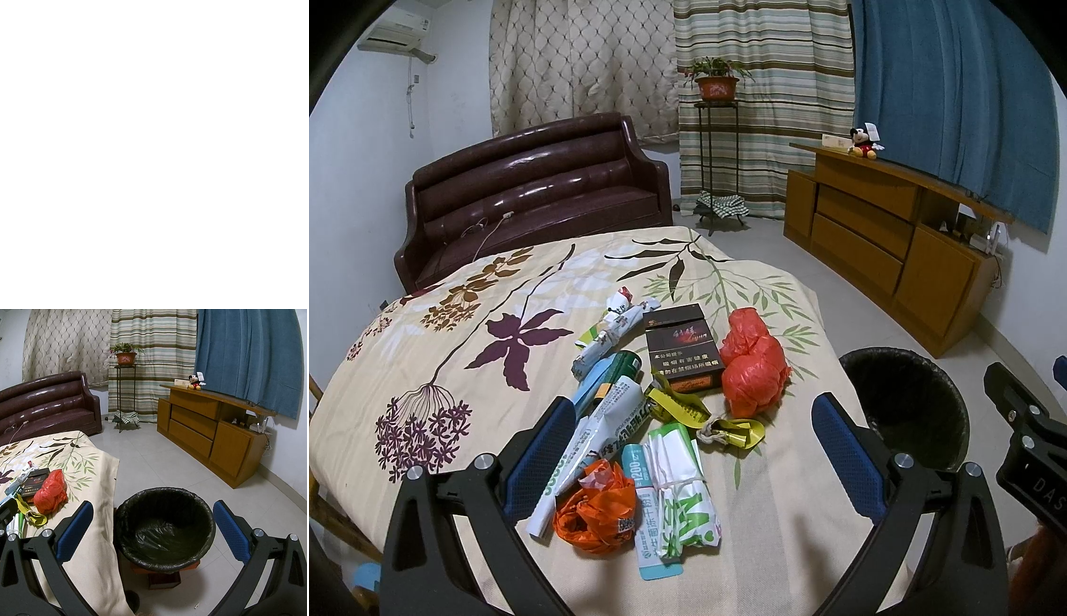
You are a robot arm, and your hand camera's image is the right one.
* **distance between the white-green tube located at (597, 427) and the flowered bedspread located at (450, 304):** 15.2 inches
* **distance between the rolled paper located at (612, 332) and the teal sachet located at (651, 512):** 6.4 inches
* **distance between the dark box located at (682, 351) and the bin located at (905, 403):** 16.4 inches
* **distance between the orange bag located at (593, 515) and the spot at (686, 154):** 98.0 inches
